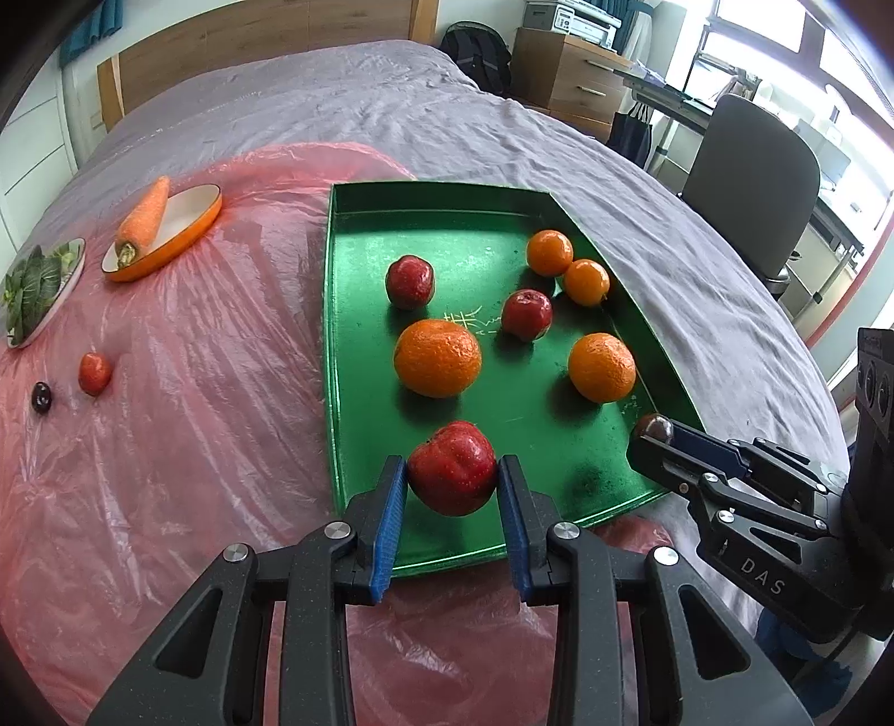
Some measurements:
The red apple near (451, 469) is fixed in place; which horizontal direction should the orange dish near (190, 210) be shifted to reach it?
Right.
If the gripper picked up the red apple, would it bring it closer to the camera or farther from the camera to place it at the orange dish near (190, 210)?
Farther.
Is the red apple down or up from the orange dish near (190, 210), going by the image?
Down.
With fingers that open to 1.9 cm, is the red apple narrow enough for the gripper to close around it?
No.
